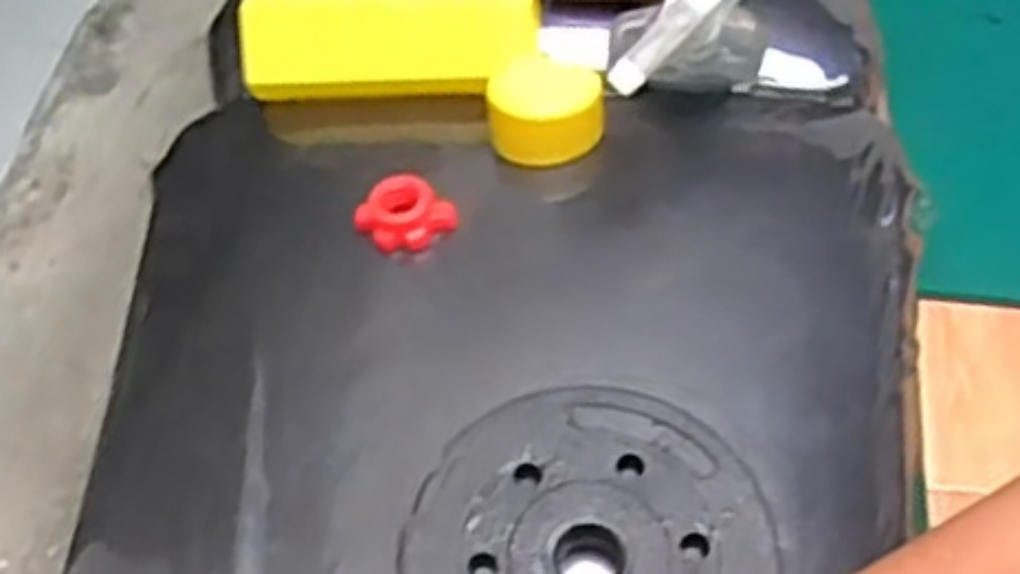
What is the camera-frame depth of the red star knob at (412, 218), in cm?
74.9
